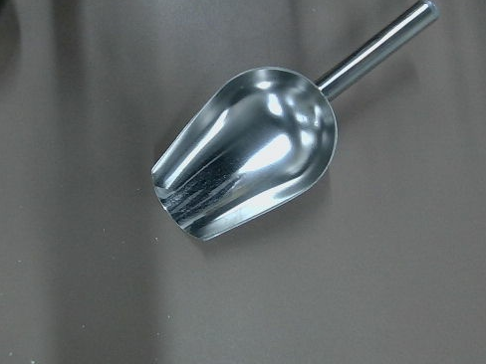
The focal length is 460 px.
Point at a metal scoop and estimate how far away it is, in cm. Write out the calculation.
Location: (260, 143)
Endpoints: (259, 68), (335, 143)
Size in the image = √((335 − 259)² + (143 − 68)²) = 107 px
True size ≈ 7.5 cm
Depth = focal length × true size / size in the image = 460 × 7.5 / 107 = 32.2 cm
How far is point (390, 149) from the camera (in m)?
0.362
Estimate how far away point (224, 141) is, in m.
0.356
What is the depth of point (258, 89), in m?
0.340
